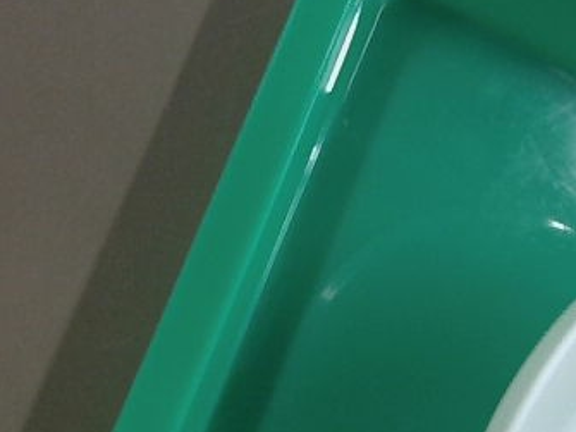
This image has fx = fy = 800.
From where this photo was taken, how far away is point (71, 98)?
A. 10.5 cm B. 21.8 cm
B
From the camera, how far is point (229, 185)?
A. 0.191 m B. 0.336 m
A
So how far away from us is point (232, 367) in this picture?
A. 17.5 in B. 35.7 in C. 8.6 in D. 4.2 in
C
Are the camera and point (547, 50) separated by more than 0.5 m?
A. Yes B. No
B
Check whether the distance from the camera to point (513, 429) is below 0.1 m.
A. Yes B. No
B
